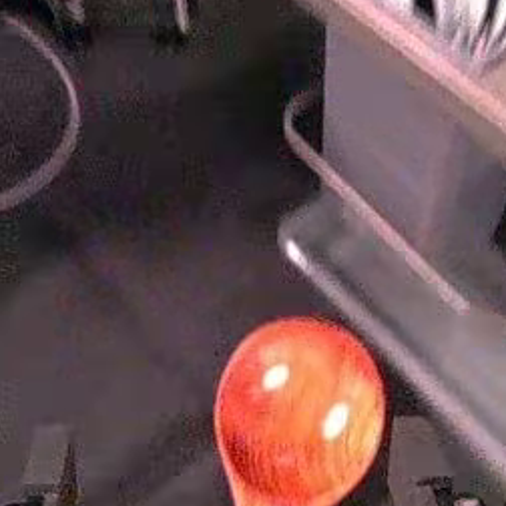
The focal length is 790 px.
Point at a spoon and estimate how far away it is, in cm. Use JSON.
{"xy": [298, 396], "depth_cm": 29.8}
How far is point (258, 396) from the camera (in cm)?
30.1
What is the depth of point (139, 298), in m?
0.350
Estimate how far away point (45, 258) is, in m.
0.366
